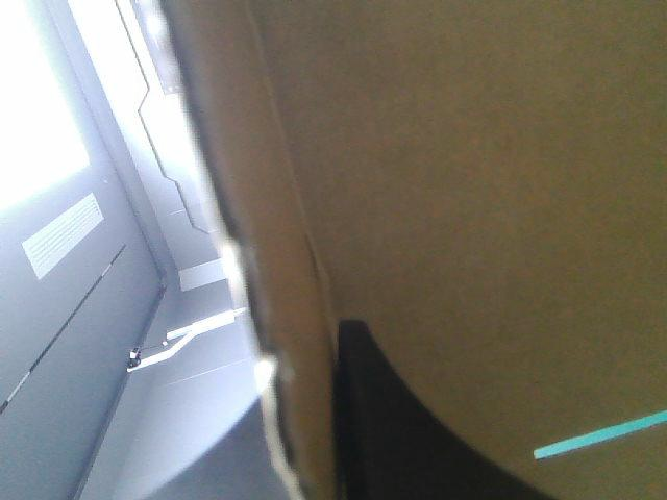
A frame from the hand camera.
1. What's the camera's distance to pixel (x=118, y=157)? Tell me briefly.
Somewhere near 3.99 m.
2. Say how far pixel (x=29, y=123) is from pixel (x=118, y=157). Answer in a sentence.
That's roughly 0.92 m.
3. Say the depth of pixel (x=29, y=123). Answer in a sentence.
Its depth is about 3.08 m.
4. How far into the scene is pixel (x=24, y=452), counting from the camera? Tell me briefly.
2.84 m.
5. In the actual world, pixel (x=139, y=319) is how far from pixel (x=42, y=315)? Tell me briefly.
roughly 1.10 m
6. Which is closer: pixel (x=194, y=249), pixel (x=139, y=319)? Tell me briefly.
Pixel (x=139, y=319).
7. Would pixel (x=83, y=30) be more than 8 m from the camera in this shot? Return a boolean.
False
